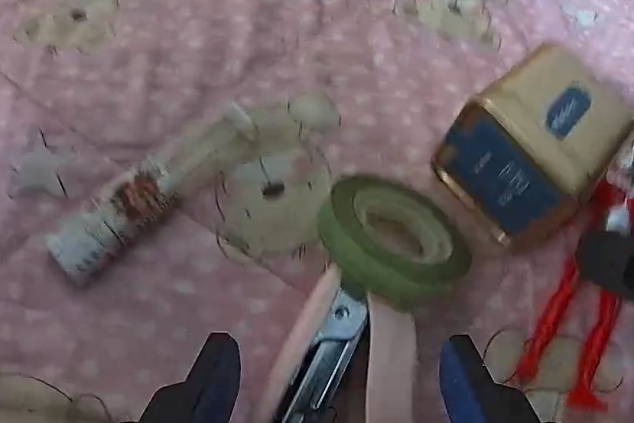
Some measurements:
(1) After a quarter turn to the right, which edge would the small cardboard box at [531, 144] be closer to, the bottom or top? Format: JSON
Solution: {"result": "bottom"}
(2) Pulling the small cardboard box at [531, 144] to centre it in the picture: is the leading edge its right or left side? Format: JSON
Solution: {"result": "left"}
